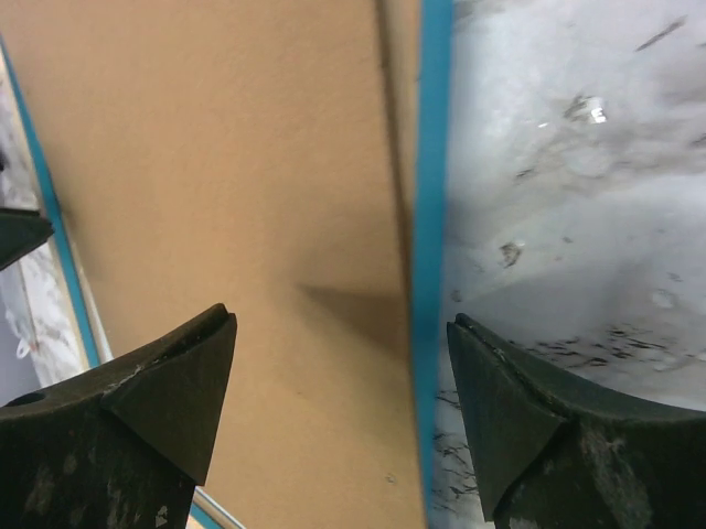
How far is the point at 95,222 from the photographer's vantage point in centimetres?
30.6

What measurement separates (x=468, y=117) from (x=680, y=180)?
0.188ft

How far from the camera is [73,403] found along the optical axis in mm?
70

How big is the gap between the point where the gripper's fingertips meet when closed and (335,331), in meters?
0.037

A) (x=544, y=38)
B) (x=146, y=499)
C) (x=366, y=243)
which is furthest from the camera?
(x=366, y=243)

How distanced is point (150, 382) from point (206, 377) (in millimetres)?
33

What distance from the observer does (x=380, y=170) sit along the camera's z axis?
0.489ft

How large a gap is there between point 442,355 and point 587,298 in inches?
2.22

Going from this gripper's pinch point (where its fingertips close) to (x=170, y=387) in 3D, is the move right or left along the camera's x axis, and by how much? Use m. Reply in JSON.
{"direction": "left", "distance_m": 0.037}

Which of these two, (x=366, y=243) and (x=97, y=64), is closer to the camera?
(x=366, y=243)

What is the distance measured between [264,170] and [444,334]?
10.0cm

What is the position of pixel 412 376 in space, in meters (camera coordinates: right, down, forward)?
(0.021, 0.042, 0.166)

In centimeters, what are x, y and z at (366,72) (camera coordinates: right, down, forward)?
(0.3, -6.4, 14.1)

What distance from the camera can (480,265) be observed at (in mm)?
142

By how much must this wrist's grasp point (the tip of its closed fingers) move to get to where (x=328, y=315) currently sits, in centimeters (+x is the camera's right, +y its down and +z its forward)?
(-0.6, 0.1, 3.6)

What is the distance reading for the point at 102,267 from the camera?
0.324m

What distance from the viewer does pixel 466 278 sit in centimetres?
14.6

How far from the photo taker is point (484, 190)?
134 millimetres

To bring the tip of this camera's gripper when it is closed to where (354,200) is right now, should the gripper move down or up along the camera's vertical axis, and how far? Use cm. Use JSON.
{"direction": "up", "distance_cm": 4.4}

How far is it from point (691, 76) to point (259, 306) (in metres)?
0.180

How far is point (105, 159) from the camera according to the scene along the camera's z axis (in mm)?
268

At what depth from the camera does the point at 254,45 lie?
0.167 meters

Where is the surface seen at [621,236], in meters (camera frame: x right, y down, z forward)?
(0.071, -0.008, 0.114)

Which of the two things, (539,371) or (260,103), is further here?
(260,103)

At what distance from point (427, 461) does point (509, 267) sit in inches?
3.72

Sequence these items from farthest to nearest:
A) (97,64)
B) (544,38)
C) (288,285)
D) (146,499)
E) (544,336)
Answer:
(97,64)
(288,285)
(544,336)
(544,38)
(146,499)

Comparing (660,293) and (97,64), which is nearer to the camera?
(660,293)
